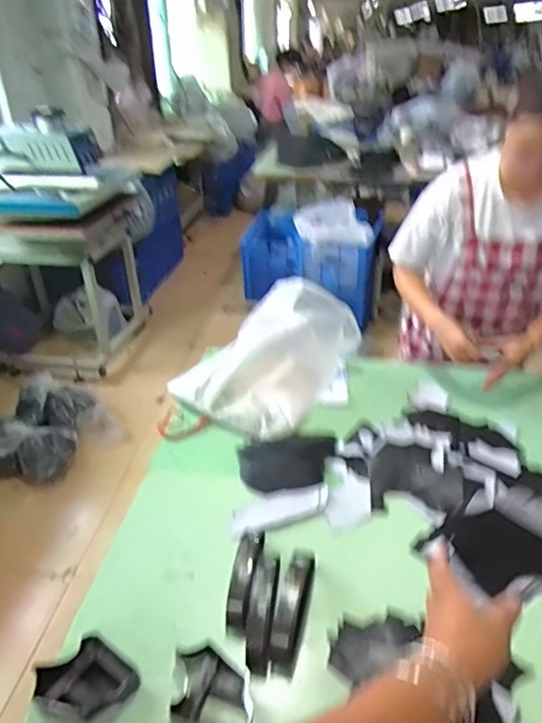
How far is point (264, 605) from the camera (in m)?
0.816
